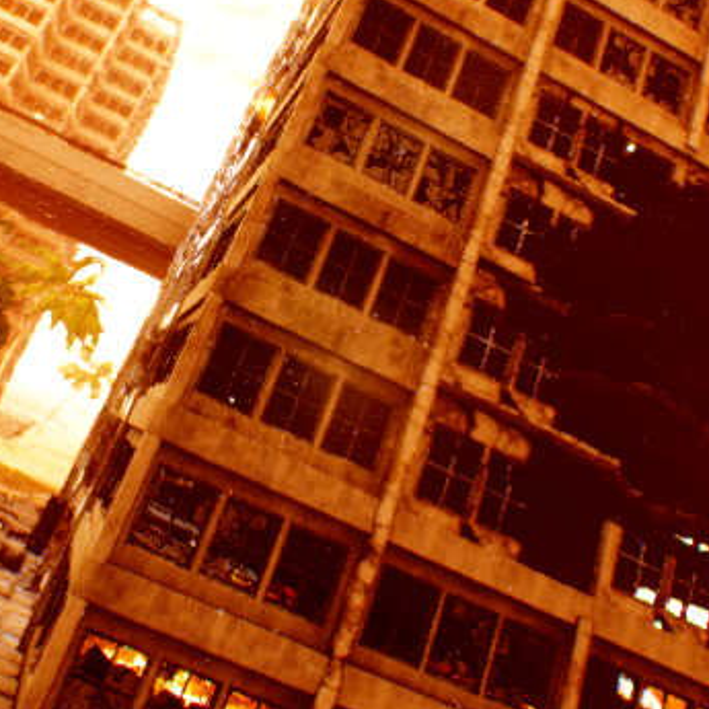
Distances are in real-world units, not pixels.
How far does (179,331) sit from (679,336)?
2288 cm

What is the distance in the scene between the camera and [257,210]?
13726mm

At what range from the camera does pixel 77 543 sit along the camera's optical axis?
586 inches

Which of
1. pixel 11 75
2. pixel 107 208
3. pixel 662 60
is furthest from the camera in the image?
pixel 11 75

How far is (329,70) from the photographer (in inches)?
575

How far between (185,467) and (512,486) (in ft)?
48.9

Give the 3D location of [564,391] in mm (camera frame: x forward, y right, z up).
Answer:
(22846, 6441, -936)

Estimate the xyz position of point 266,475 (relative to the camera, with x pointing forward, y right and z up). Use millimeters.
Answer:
(13511, -1835, -2303)

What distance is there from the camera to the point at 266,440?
13675mm

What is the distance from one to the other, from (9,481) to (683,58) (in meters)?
41.8

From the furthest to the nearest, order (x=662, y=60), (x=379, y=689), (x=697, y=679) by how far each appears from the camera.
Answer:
(x=662, y=60) > (x=697, y=679) > (x=379, y=689)

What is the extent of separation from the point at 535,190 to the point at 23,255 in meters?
58.4

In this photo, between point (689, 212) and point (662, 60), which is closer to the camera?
point (662, 60)

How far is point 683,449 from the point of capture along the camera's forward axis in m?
23.0

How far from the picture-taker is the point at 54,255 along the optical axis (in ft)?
147

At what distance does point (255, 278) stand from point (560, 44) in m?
13.2

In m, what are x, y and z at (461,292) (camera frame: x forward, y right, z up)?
(15.46, 2.32, 1.49)

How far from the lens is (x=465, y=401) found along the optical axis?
15394 mm

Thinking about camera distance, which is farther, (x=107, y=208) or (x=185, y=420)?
(x=107, y=208)

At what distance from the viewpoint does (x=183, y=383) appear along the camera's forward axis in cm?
1294

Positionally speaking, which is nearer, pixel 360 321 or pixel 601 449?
pixel 360 321

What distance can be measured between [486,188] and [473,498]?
699 centimetres

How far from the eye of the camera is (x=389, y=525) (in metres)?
14.4
